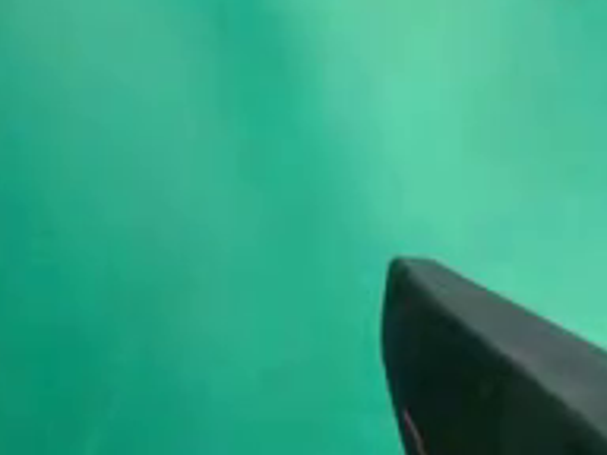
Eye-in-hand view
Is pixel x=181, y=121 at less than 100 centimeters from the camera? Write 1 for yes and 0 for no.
1
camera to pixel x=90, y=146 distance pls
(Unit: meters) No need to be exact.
around 0.48 meters
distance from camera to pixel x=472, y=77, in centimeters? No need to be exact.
around 45 centimeters
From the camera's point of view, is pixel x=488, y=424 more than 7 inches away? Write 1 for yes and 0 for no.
0
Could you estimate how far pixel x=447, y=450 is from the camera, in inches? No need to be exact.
around 4 inches
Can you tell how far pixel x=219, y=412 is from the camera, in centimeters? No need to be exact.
around 38 centimeters
